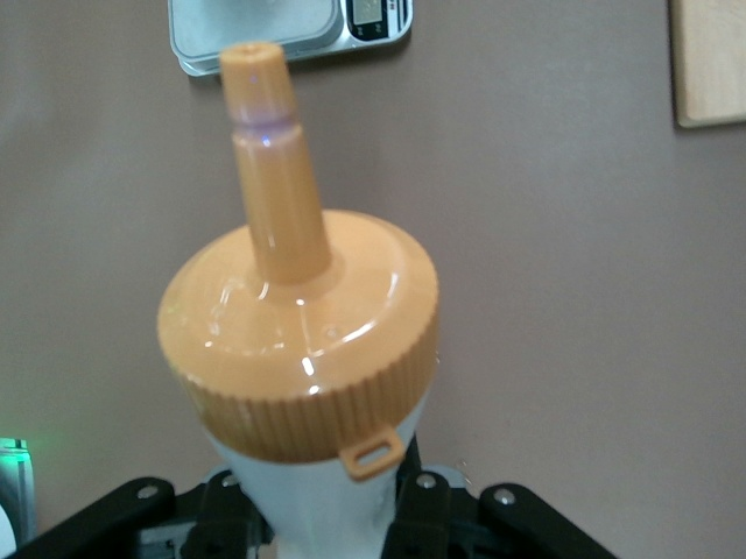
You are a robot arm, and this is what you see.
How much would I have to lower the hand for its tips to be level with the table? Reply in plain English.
To bring its tips level with the table, the hand must descend 0.208 m.
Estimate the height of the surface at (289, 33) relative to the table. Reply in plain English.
Relative to the table, the height of the surface at (289, 33) is 0.035 m.
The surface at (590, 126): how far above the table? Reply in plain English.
Relative to the table, the height of the surface at (590, 126) is 0.000 m.
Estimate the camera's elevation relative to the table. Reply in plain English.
The camera is 0.362 m above the table.
